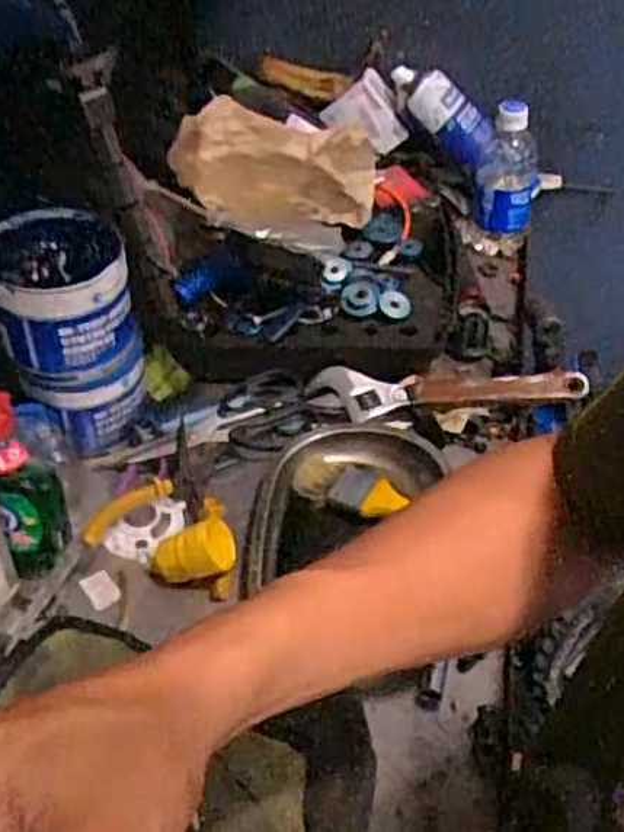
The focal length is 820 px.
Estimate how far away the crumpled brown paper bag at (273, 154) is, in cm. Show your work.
Edges: (168, 150), (373, 200)
Physical size: about 20.9 cm
Size in pixels = sqrt((373 - 168)^2 + (200 - 150)^2) = 211 px
Depth = focal length * physical size / size in pixels = 820 * 20.9 / 211 = 81.2 cm
